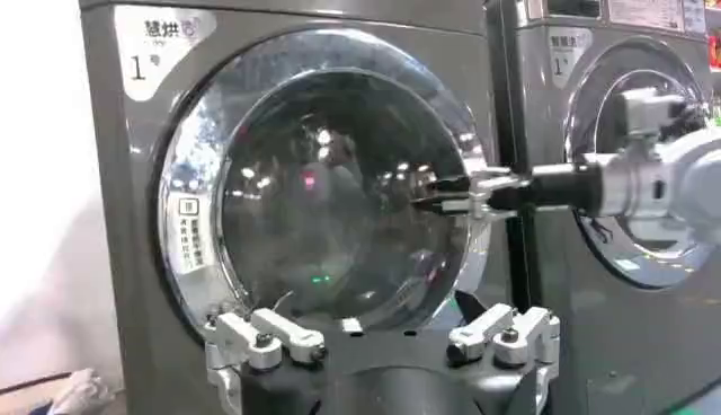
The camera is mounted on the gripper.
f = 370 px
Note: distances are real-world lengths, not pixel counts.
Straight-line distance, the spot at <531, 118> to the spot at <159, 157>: 672 millimetres.
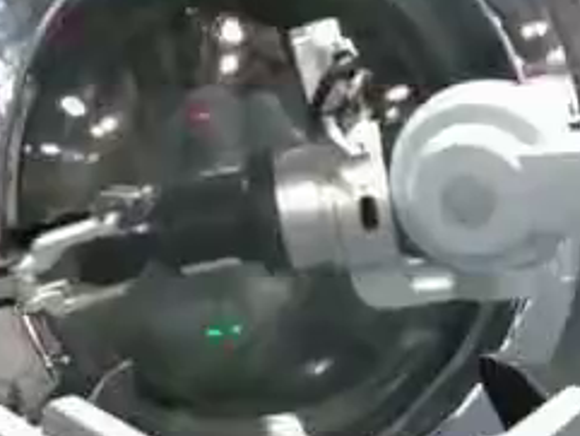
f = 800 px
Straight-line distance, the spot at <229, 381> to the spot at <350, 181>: 281 millimetres.
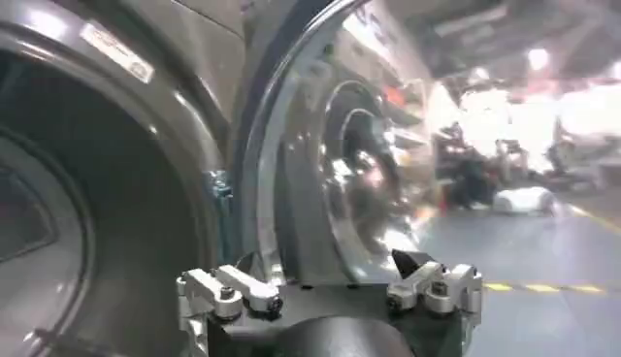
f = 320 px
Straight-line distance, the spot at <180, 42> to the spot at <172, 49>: 22 millimetres.
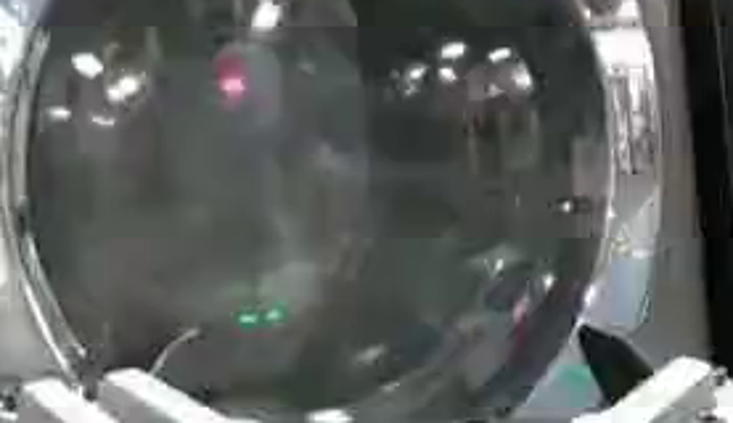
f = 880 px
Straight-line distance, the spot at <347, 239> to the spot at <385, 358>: 90 millimetres.
